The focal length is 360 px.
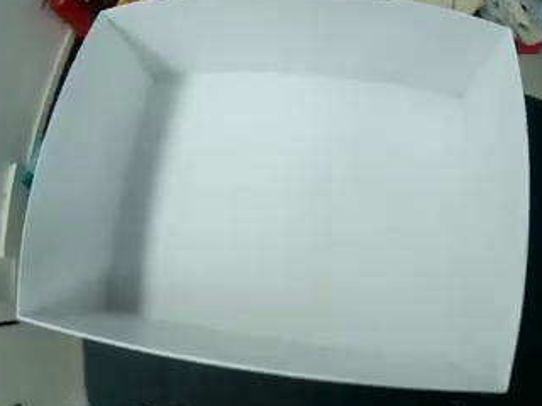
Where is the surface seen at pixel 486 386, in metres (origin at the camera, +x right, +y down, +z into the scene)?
(0.138, 0.112, 0.176)

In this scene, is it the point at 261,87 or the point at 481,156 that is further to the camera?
the point at 261,87

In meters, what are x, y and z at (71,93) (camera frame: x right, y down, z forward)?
(-0.183, -0.111, 0.286)

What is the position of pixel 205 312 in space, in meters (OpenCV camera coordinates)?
(-0.068, 0.109, 0.351)

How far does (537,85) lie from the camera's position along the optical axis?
3.727ft

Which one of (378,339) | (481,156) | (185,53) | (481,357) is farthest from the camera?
(185,53)

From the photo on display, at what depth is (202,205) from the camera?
0.38 meters

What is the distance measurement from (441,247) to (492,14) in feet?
4.20

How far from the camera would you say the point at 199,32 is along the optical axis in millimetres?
338

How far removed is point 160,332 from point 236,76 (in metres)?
0.29

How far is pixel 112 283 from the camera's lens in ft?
1.23

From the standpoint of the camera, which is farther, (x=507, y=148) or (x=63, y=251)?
(x=63, y=251)

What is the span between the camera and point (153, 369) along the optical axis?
1.126 ft

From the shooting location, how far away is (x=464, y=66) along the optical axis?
304 millimetres

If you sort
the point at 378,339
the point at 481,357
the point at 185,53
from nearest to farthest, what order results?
the point at 481,357 → the point at 378,339 → the point at 185,53

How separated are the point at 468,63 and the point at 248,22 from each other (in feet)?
0.70

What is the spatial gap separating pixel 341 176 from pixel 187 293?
0.652 feet

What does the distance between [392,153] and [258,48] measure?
7.08 inches

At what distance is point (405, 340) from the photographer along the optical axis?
0.32 metres

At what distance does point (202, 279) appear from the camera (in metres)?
0.36

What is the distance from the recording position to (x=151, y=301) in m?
0.36

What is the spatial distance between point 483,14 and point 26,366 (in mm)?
2046

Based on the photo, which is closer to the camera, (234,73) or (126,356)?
(126,356)
